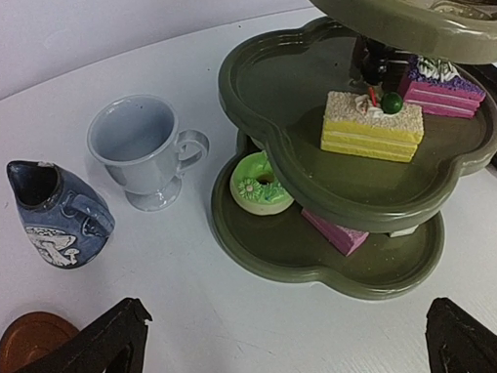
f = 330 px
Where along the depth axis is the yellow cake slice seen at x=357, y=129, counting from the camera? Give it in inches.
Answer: 8.2
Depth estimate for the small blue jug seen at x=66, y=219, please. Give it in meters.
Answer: 0.242
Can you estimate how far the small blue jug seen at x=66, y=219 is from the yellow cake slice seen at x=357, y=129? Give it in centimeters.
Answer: 25.0
